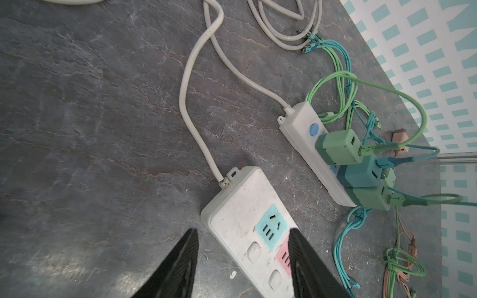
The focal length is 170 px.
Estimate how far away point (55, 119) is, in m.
0.13
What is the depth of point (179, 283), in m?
0.07
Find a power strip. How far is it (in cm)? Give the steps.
Pixel: (246, 216)
Opposite edges: (231, 257), (288, 212)
Span in the image = sqrt((288 - 231)**2 + (257 - 212)**2) = 73 px
True span ~ 8.0 cm
Distance from the camera = focal length * true span / span in the image = 170 * 8.0 / 73 = 18.6 cm
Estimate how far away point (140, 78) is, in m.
0.17
